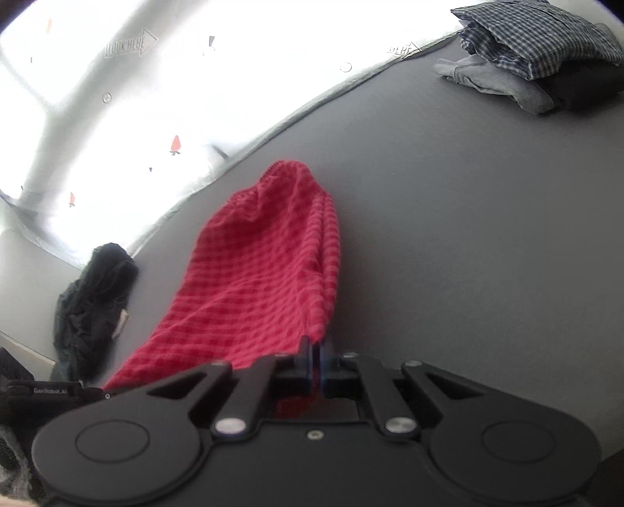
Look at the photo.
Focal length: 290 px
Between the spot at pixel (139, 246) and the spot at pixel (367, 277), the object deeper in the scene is the spot at pixel (139, 246).
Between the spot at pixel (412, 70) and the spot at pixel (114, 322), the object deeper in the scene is the spot at pixel (114, 322).
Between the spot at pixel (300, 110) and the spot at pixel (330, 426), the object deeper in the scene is the spot at pixel (300, 110).
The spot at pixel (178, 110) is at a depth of 22.2 inches.
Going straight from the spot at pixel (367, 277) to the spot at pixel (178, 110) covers 24.2 inches.
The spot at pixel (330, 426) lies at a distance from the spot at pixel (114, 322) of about 32.4 inches.
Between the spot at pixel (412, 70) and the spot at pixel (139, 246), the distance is 39.3 inches.
